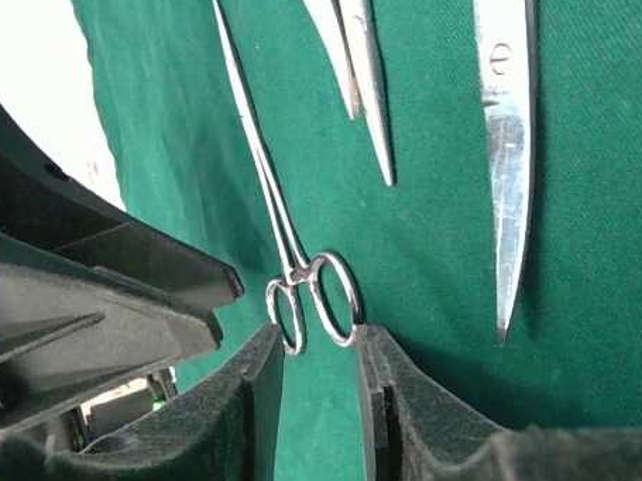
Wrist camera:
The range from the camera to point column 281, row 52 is 6.2 in.
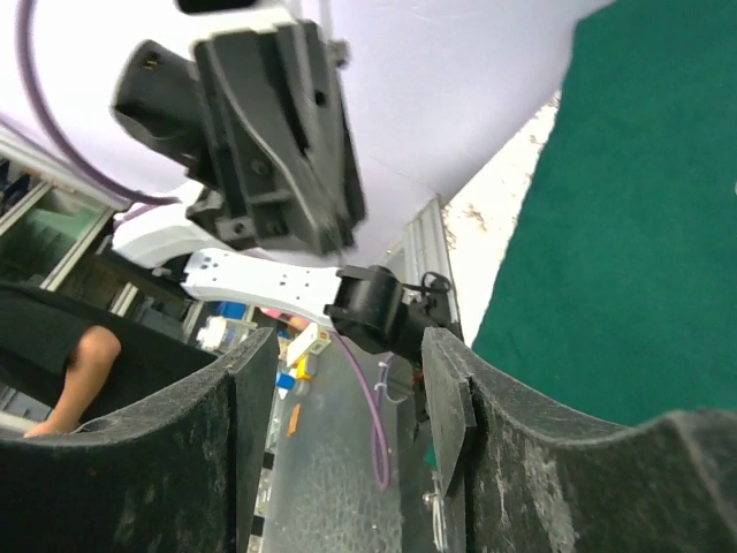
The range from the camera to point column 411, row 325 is 21.2 in.
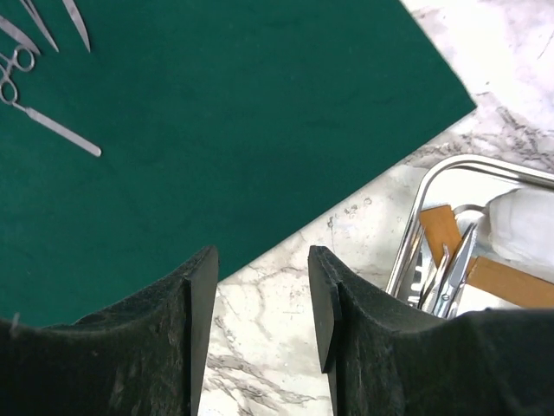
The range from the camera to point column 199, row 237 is 12.8 in.
